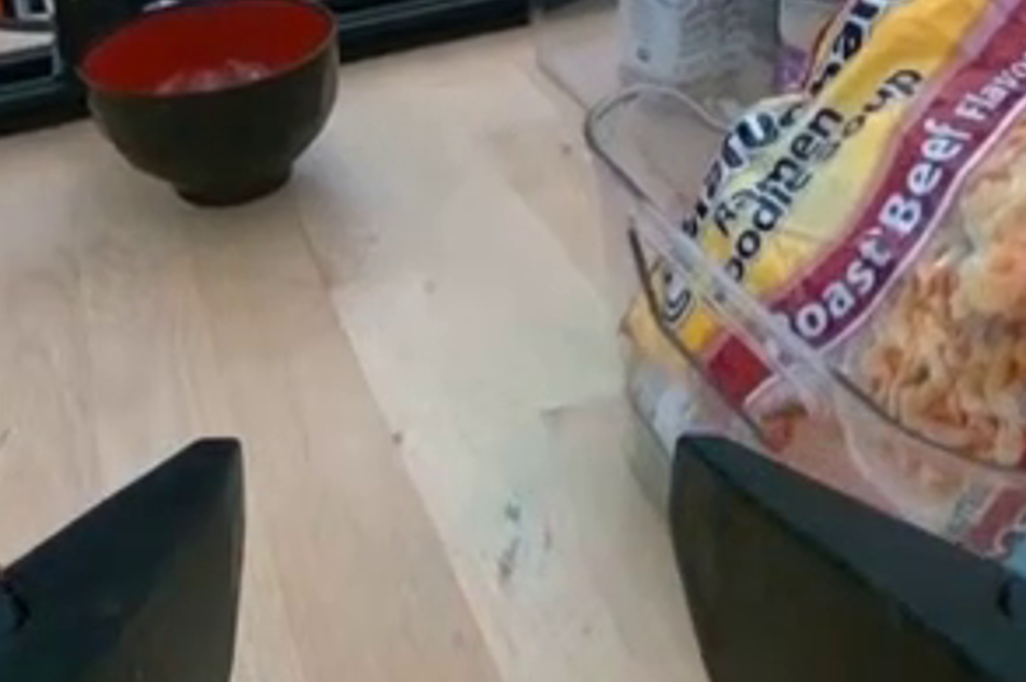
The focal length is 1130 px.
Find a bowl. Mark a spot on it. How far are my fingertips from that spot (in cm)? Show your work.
Where the fingertips would meet: pixel (457, 477), depth ≈ 10.9 cm
Bowl: pixel (257, 82), depth ≈ 45.4 cm
Forward = object depth - fingertip depth = 45.4 - 10.9 = 34.5 cm
Right of the fingertips ≈ -4.7 cm
Down from the fingertips ≈ -10.0 cm
Distance = √(forward² + right² + down²) = √(34.5² + (-4.7)² + (-10.0)²) = 36.2 cm
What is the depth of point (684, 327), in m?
0.269
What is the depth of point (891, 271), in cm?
22.0
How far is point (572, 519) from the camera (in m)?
0.327
